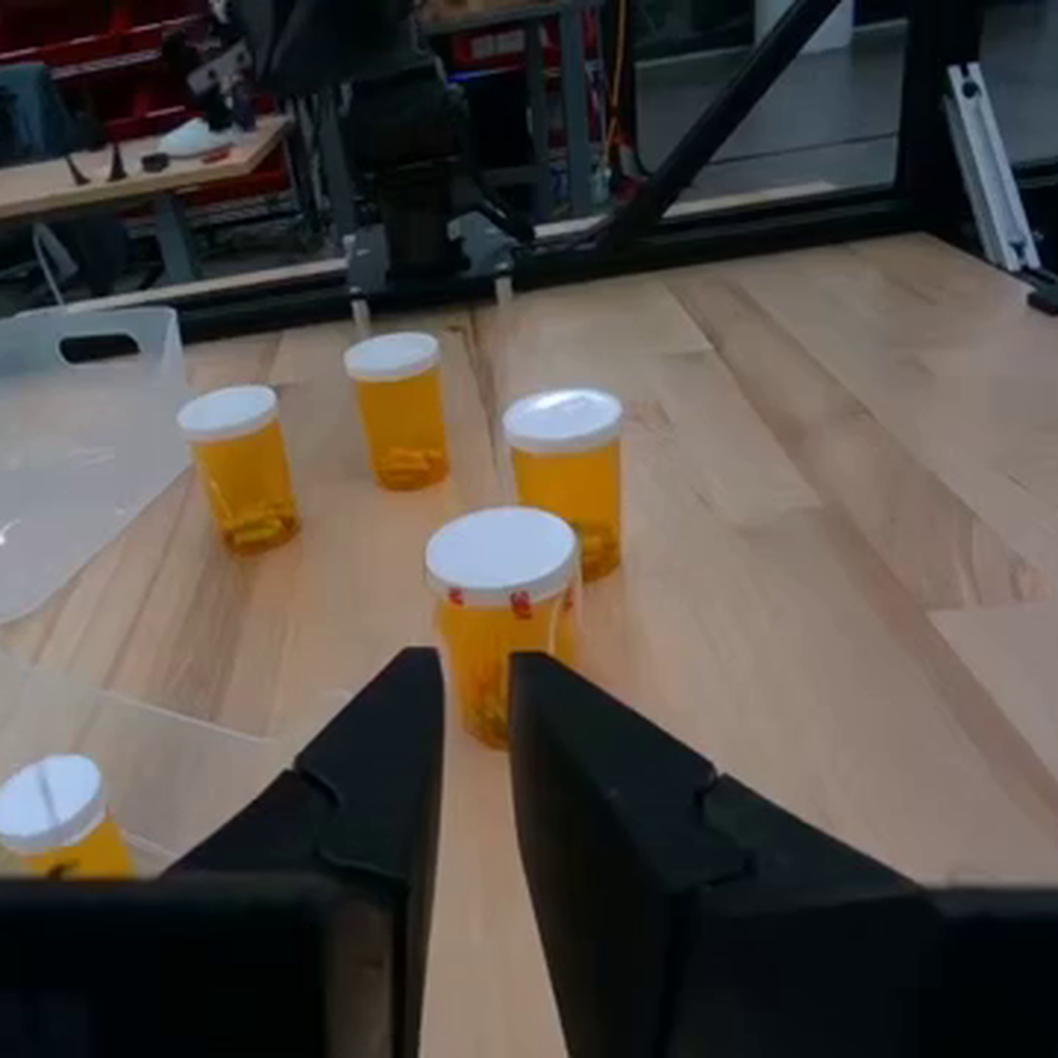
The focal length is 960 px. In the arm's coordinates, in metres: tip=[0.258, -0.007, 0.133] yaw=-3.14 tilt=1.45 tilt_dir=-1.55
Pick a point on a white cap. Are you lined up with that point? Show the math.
White cap: at (562, 421)
Going straight down, the gripper lands: below the image
Error right in the image ≈ 0.038 m
Error up in the image ≈ 0.252 m
Image right, in the arm's axes = (cos(yaw), sin(yaw)) = (cos(-3.14), sin(-3.14)) = (-1.000, -0.002)
Image up, in the arm's axes = (-sin(yaw), cos(yaw)) = (0.002, -1.000)
Move = error right · image right + error up · image up = 0.038 · (-1.000, -0.002) + 0.252 · (0.002, -1.000) = (-0.037, -0.252) m
Target = tip + move = (0.258, -0.007) + (-0.037, -0.252) = (0.221, -0.259) m
Distance to move = √((-0.037)² + (-0.252)²) = 0.255 m
Lined up (within 0.02 m)? 0.255 ≥ 0.02, so no
